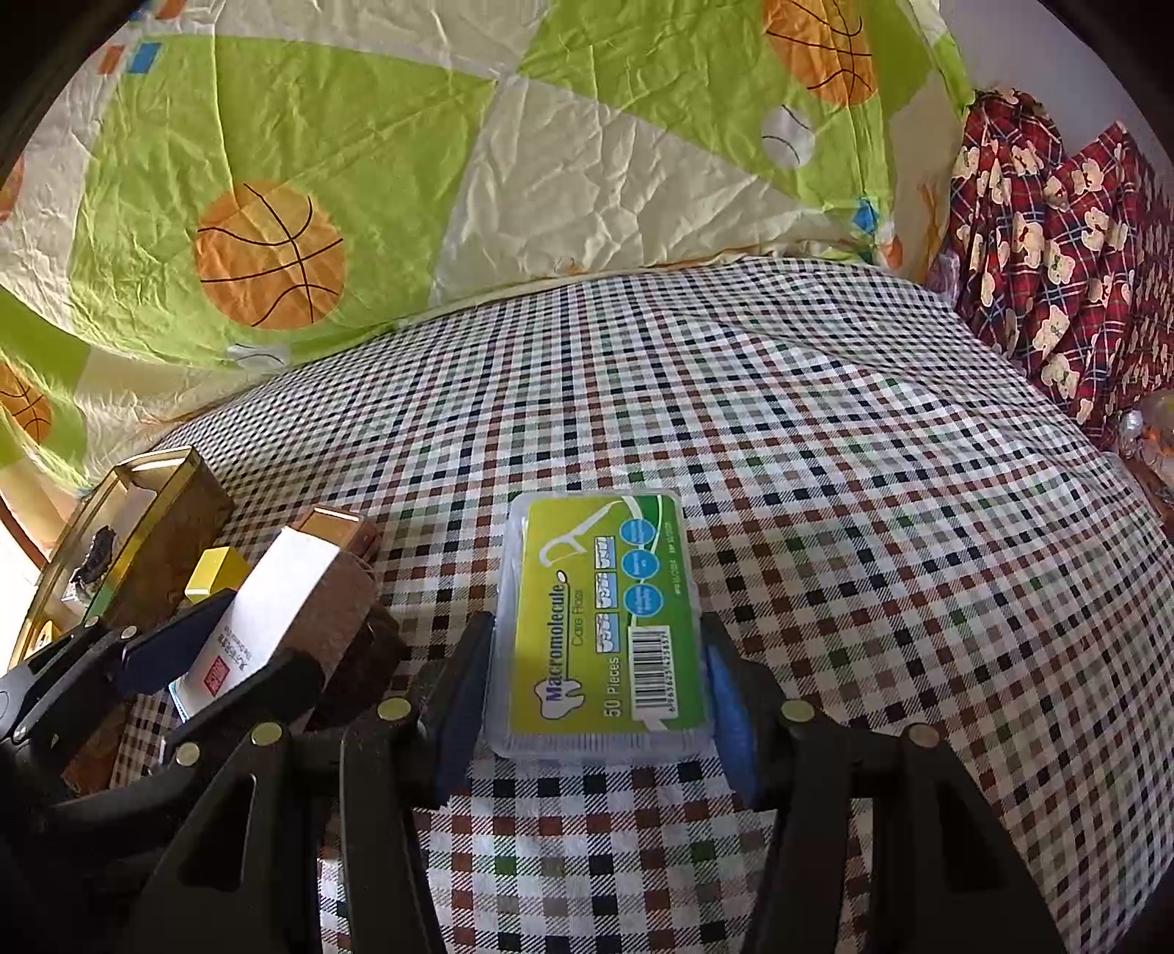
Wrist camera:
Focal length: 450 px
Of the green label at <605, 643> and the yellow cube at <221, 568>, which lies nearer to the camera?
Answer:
the green label
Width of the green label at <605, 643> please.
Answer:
43 millimeters
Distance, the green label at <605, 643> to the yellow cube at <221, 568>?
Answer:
184 millimeters
